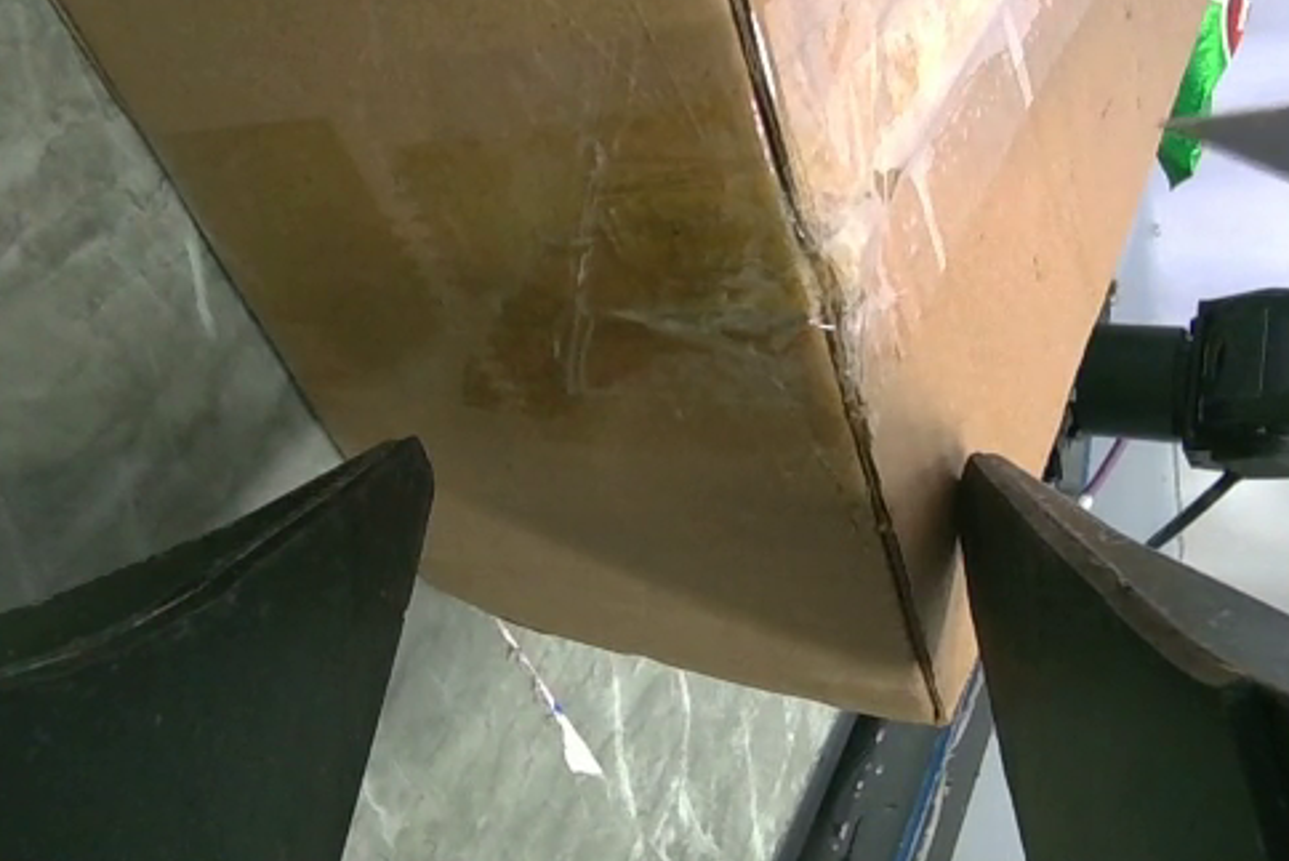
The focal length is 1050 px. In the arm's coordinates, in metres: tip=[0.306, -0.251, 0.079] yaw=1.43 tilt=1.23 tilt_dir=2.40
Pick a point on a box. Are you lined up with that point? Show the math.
Box: at (653, 89)
Going straight down, the gripper lands at: (687, 471)
Gap right in the picture ≈ -0.042 m
Gap up in the picture ≈ 0.042 m
Picture right, in the arm's axes = (cos(yaw), sin(yaw)) = (cos(1.43), sin(1.43)) = (0.140, 0.990)
Picture up, in the arm's axes = (-sin(yaw), cos(yaw)) = (-0.990, 0.140)
Move = gap right × picture right + gap up × picture up = -0.042 × (0.140, 0.990) + 0.042 × (-0.990, 0.140) = (-0.047, -0.036) m
Target = tip + move = (0.306, -0.251) + (-0.047, -0.036) = (0.259, -0.287) m
Distance to move = √((-0.047)² + (-0.036)²) = 0.059 m
Lined up (within 0.02 m)? 0.059 ≥ 0.02, so no
